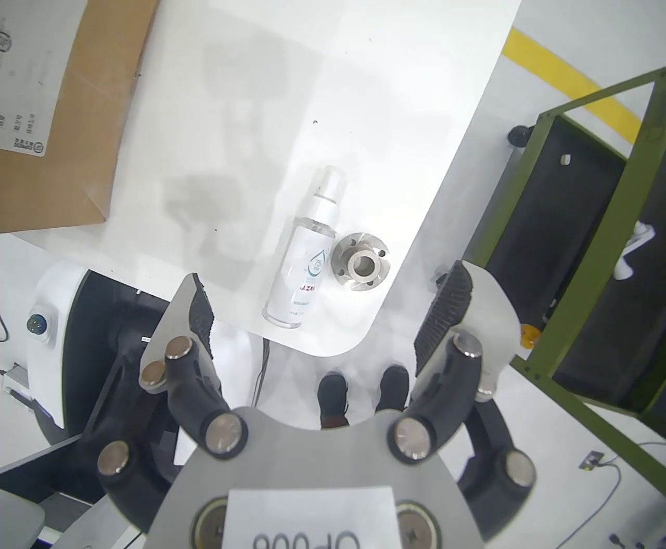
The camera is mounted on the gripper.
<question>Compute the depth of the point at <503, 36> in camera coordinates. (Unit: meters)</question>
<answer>Around 0.202 meters.</answer>
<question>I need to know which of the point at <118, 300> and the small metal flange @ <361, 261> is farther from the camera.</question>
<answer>The point at <118, 300>.</answer>
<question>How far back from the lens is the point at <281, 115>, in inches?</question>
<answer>Around 8.6 inches.</answer>
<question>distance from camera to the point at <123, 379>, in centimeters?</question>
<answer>Around 61.7 centimeters.</answer>
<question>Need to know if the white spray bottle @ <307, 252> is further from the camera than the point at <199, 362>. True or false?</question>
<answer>True.</answer>
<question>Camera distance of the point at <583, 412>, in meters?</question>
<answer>Around 0.374 meters.</answer>
